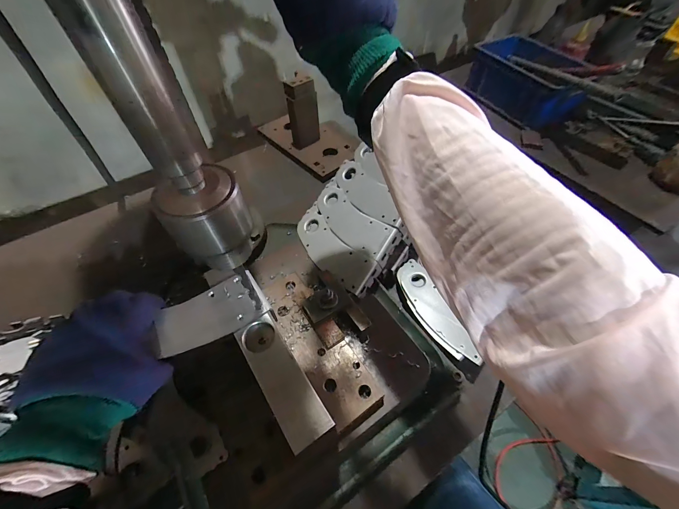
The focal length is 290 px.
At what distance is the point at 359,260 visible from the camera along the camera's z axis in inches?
18.23

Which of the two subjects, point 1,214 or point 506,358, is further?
point 1,214

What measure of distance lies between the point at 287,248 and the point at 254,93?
0.870 meters

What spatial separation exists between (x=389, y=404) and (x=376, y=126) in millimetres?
318

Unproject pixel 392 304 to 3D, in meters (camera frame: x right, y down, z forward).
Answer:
(0.085, 0.080, 0.475)

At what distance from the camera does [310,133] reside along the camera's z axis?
0.717 metres

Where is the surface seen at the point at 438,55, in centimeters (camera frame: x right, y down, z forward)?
(47.5, -95.4, 140.0)

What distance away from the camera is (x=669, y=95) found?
2.780 feet

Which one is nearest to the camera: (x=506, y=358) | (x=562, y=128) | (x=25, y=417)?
(x=506, y=358)

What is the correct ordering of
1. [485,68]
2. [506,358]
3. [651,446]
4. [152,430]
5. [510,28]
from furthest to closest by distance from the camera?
[510,28] > [485,68] > [152,430] > [506,358] > [651,446]

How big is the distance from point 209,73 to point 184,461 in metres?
1.070

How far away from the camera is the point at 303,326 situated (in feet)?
1.315

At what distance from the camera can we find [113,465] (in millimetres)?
305

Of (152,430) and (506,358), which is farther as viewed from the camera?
(152,430)

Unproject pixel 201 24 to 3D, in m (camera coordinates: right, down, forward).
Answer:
(-0.405, -0.674, 0.856)

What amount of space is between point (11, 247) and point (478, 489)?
973 millimetres

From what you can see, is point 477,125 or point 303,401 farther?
point 303,401

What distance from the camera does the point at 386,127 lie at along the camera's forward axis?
210 millimetres

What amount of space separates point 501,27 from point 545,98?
104.2 cm

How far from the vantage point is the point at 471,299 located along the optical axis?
20.2cm

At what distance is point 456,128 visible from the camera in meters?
0.191

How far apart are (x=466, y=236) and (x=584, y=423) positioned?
0.114m

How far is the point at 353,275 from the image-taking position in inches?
18.06
